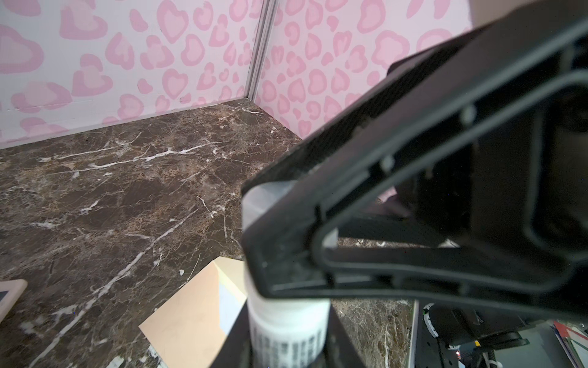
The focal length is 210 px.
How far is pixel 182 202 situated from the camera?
38.5 cm

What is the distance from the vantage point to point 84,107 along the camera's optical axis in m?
0.421

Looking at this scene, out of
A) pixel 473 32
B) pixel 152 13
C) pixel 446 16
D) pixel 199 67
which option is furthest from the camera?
pixel 199 67

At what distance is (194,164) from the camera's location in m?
0.456

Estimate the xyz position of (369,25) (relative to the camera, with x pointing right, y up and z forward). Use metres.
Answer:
(0.218, 0.384, 0.536)

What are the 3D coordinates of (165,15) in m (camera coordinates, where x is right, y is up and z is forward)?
(-0.260, 0.339, 0.445)

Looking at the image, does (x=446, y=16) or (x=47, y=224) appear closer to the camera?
(x=47, y=224)

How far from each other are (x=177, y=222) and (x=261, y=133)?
0.363 meters

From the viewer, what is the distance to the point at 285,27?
2.121 ft

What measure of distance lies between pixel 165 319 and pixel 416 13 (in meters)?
0.740

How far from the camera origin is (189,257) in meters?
0.326

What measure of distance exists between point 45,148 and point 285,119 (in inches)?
24.16

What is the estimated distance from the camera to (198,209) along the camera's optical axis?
385mm

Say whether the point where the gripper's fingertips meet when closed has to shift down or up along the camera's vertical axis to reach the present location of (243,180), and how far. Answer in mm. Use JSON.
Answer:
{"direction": "up", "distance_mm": 57}

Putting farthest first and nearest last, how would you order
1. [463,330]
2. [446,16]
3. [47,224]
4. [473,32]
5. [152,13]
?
[446,16], [152,13], [463,330], [47,224], [473,32]

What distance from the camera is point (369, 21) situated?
53.2 centimetres

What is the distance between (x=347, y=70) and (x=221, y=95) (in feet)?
1.353

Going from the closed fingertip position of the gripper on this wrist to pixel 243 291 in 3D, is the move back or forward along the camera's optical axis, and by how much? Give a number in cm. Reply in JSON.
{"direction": "forward", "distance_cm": 22.5}

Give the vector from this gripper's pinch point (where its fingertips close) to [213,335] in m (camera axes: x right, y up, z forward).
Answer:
(-0.094, -0.135, 0.177)

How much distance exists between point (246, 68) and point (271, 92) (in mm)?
112

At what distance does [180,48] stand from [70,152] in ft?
1.051

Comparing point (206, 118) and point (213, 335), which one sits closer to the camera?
point (213, 335)

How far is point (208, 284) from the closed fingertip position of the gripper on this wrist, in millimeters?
259

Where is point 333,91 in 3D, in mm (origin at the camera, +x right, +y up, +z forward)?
(150, 269, 647)

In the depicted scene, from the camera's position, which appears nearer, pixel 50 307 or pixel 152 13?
pixel 50 307

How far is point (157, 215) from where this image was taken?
35.1cm

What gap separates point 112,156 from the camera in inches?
15.60
